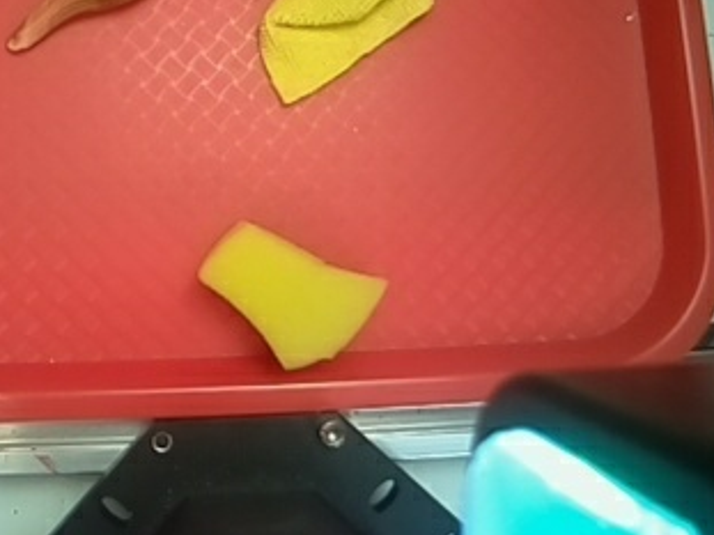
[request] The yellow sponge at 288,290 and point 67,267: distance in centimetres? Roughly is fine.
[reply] 8 cm
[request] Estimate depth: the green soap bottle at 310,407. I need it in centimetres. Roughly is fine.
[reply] green soap bottle not found
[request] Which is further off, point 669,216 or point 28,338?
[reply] point 669,216
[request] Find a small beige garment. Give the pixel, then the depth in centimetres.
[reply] no small beige garment in this image
